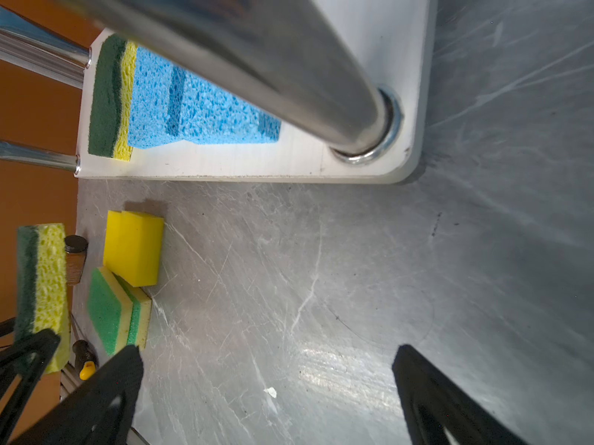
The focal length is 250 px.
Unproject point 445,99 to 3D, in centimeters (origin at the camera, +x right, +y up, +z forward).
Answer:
(8.2, 6.5, 14.8)

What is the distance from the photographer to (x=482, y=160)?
0.138 m

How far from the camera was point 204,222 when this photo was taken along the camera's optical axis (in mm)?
269

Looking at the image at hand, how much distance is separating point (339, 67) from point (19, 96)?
889 mm

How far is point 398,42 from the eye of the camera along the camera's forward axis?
0.098 meters

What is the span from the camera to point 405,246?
0.513ft

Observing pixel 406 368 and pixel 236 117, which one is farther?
pixel 236 117

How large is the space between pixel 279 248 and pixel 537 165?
6.16 inches

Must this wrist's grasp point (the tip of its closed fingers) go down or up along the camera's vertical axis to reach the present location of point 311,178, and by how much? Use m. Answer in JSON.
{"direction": "up", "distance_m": 0.068}

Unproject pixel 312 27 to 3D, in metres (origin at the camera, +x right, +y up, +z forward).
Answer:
(0.003, 0.042, 0.056)

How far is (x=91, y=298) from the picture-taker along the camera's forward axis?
0.353m

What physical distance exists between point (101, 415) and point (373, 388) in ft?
0.480

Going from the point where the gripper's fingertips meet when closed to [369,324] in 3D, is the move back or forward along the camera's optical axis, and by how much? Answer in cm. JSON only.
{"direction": "forward", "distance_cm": 7.1}

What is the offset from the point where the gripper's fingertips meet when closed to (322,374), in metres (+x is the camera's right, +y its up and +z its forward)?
(0.028, -0.052, 0.087)

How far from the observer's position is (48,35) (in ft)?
1.039

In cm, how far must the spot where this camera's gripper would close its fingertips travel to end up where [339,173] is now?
7.5

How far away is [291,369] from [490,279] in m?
0.142

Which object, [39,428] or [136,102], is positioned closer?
[39,428]

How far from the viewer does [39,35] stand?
0.310 meters

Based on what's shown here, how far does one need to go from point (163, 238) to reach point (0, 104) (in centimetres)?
63.6

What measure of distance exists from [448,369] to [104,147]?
316 mm

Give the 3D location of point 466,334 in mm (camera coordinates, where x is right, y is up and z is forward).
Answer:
(85, -53, 139)

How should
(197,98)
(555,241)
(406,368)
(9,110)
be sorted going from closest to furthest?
(406,368)
(555,241)
(197,98)
(9,110)

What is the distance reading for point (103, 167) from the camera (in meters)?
0.288

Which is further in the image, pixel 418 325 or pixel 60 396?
pixel 60 396

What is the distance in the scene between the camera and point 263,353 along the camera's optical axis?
0.699 ft

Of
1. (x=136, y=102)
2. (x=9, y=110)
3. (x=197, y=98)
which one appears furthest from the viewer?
(x=9, y=110)
